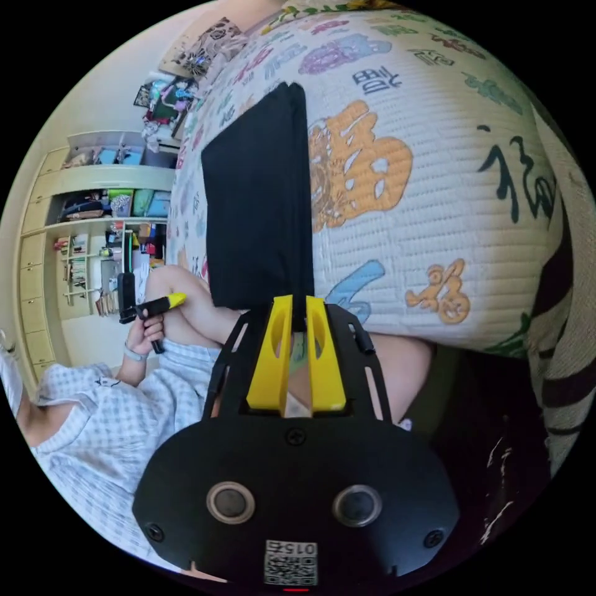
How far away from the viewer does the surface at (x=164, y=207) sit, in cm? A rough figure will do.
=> 174 cm
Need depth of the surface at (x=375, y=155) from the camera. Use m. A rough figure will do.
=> 0.12 m
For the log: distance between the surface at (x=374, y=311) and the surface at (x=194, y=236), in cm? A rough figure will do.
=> 50 cm
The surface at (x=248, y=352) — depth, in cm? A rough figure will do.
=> 8 cm
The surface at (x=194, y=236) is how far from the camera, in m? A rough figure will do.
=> 0.43 m
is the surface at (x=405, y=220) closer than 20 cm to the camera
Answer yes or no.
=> yes
